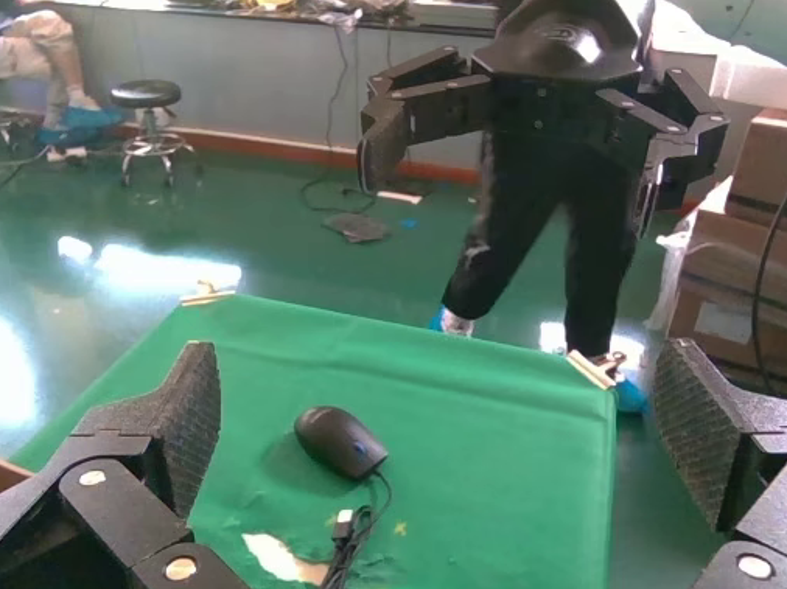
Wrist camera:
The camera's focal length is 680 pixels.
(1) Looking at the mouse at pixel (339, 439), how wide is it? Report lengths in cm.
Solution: 6
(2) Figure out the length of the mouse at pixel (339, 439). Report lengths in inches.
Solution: 4
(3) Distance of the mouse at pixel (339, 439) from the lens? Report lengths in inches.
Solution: 28
